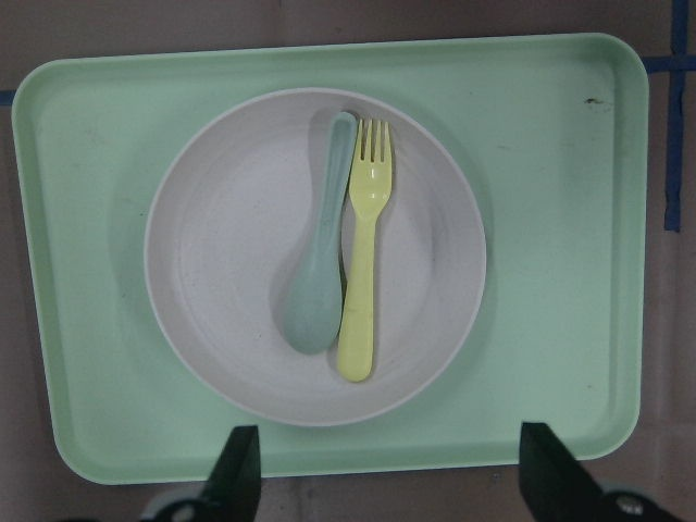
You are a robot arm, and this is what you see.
Of the right or left border of the picture, which does the plate @ column 231, row 220 sit nearer to?
A: right
B: left
Answer: B
Would turning the camera right swing it toward or away from the tray @ column 539, row 116?
A: toward
B: away from
Answer: A
Sweeping your eyes across from the right edge, would the tray @ column 539, row 116 be seen before or after the midpoint?
A: after
B: before
Answer: B
If the plate @ column 231, row 220 were pushed to the left in the image, would it end up nearer the photo's centre?
A: no
B: yes
Answer: A
